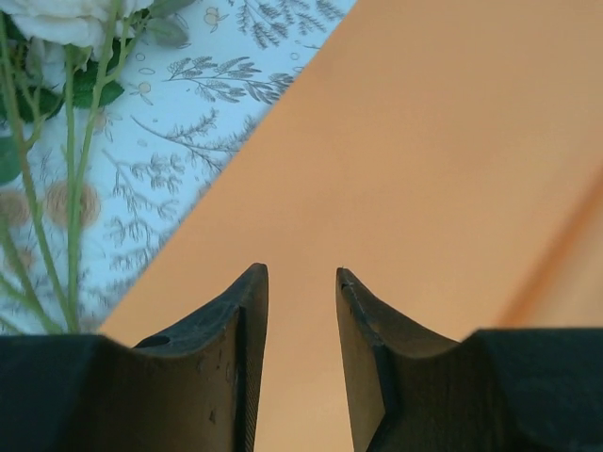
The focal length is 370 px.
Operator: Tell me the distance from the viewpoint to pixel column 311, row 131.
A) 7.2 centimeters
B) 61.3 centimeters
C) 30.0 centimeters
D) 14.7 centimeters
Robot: C)
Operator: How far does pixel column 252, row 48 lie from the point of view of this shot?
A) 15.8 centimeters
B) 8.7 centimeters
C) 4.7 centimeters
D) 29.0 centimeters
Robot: D)
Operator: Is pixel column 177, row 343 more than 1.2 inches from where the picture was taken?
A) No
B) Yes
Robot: B)
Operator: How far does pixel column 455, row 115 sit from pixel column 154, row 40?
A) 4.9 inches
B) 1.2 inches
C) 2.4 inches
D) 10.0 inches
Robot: D)
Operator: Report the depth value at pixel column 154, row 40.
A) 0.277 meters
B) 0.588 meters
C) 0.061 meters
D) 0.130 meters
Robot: A)
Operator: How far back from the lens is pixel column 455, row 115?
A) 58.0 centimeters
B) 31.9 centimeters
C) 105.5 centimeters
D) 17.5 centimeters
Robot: B)
